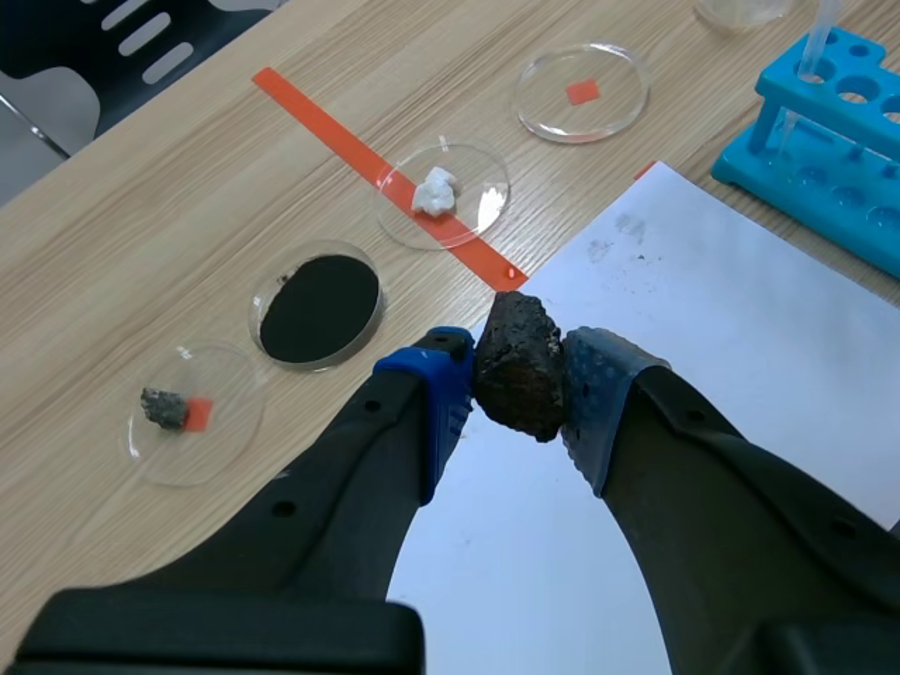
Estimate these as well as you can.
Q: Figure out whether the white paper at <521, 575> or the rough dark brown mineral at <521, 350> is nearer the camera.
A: The rough dark brown mineral.
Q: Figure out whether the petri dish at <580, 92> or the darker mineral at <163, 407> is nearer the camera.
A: The darker mineral.
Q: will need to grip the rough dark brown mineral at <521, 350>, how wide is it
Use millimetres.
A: Approx. 22 mm.
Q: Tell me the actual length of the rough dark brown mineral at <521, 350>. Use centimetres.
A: Approx. 4 cm.
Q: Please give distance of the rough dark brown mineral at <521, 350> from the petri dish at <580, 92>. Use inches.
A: Approx. 13 in.
